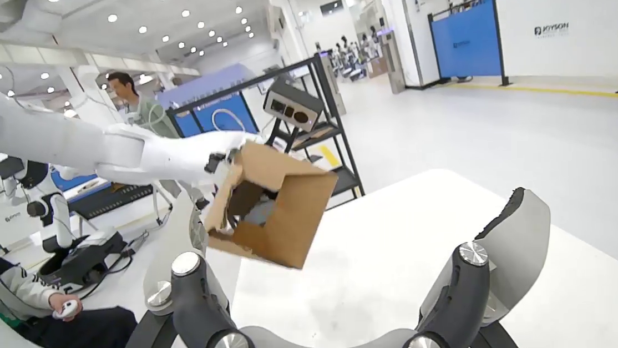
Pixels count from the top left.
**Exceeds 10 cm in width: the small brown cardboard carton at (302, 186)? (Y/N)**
N

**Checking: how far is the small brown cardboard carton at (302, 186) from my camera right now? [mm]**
It's about 218 mm away.

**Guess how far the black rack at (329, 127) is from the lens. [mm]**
The camera is 1439 mm from the black rack at (329, 127).

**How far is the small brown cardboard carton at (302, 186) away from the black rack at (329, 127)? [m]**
Close to 1.253 m.

